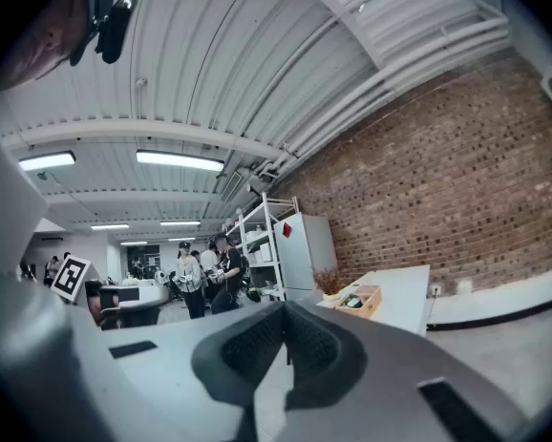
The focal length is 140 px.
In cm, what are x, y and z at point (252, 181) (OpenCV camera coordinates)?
(-44.8, -74.7, 270.8)

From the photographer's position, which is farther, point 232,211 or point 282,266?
point 232,211

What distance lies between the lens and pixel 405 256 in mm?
1127

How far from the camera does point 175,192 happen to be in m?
3.03

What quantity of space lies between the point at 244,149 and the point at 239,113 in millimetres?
540

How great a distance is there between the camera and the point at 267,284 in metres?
2.10

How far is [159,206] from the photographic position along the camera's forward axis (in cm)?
354.5

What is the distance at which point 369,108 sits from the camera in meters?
1.24

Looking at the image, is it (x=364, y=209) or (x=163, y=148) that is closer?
(x=364, y=209)

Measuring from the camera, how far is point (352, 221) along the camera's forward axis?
1.64 meters

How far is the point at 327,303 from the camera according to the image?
749 millimetres

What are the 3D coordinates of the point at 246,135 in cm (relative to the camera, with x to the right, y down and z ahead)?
(-45.9, -132.6, 205.1)

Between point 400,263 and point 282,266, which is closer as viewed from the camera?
point 400,263

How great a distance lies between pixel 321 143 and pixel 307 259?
1538mm

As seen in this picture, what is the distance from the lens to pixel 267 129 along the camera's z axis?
6.566ft

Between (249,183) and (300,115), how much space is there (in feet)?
4.72

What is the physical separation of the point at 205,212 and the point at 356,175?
4.48 meters

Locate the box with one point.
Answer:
[365, 298]
